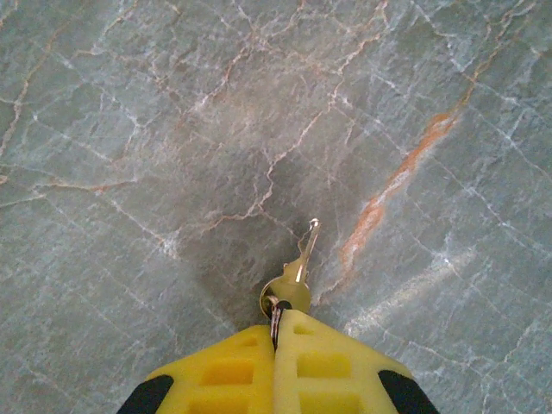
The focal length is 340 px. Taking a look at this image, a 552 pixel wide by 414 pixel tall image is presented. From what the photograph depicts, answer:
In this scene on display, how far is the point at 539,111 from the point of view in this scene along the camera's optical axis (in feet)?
0.325

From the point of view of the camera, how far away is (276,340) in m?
0.079

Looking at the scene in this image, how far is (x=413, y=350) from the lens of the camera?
10.1 cm

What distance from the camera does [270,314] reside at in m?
0.096

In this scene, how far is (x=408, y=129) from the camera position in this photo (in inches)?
3.81

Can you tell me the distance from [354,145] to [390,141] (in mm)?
11

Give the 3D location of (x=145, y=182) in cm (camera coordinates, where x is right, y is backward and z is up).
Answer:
(-3.5, -9.2, 0.7)

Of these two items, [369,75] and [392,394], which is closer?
[392,394]

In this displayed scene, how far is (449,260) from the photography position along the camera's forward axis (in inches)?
3.93

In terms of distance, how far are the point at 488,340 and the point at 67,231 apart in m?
0.127

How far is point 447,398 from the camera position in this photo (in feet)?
0.336

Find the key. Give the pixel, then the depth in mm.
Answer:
(299, 274), 96 mm

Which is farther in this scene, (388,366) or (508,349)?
(508,349)

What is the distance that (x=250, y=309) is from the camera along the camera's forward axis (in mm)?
97

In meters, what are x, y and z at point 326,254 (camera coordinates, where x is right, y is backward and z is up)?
(0.016, -0.097, -0.013)

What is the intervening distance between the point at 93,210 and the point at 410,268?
91 mm

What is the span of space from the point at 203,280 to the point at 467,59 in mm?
99
